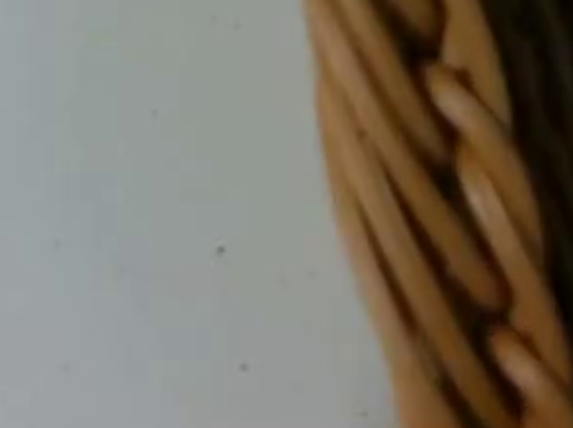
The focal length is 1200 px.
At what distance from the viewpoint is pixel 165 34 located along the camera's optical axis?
0.160m

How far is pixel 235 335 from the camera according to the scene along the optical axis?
16.2cm

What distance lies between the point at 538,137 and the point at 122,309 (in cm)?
6.1

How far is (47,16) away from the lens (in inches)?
6.20

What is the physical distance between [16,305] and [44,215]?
0.040 feet

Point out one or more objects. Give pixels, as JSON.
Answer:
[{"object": "basket", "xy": [439, 153]}]

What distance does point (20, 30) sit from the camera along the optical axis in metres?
0.157

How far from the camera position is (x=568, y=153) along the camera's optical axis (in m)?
0.165

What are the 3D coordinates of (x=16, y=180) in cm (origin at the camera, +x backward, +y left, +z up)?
(-15.7, 3.5, 0.4)

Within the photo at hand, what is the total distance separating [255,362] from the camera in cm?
16.2

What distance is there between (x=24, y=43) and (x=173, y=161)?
2.5 centimetres

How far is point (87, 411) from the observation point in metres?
0.158

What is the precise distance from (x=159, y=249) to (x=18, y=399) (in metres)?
0.027

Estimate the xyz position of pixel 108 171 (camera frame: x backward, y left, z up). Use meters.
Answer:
(-0.159, 0.024, 0.006)

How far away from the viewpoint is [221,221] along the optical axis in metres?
0.162
